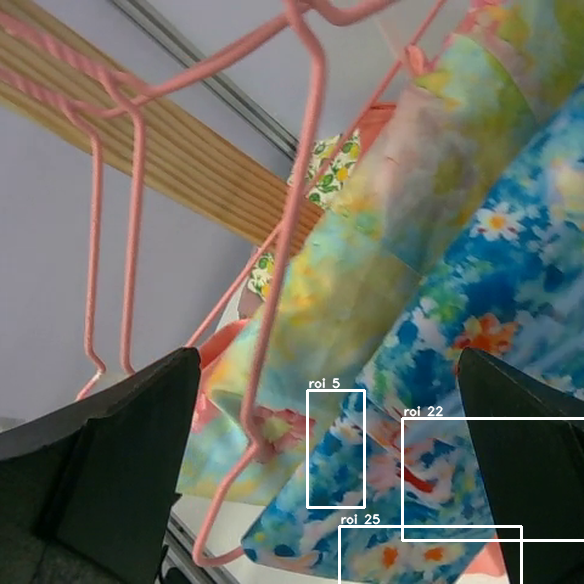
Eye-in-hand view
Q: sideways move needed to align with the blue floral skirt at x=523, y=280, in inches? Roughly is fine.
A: Around 3in to the right.
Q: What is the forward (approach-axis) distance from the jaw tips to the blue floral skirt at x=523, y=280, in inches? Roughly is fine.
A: Still 2in.
